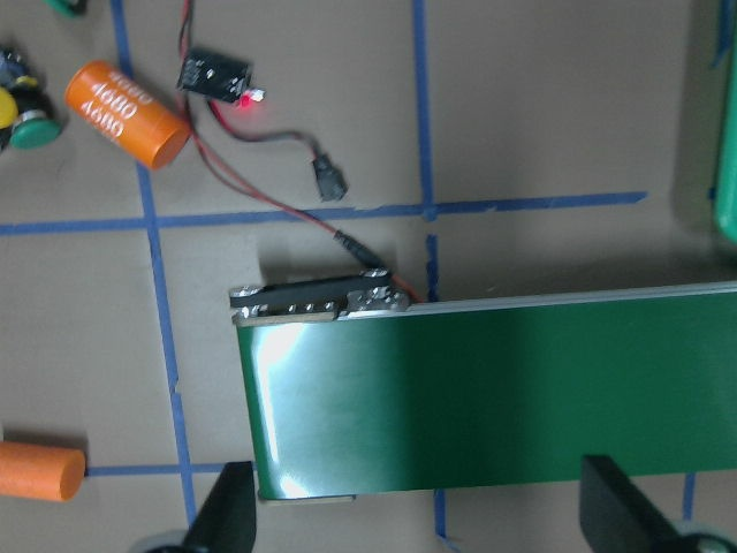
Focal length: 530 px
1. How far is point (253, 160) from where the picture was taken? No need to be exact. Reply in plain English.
Around 416 mm.
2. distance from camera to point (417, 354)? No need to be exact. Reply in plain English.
378 mm from the camera.
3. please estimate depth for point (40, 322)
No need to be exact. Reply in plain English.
Estimated at 451 mm.
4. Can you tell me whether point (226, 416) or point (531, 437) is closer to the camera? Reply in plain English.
Point (531, 437) is the nearer one.
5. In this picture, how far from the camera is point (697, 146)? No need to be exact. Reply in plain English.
Looks like 415 mm.
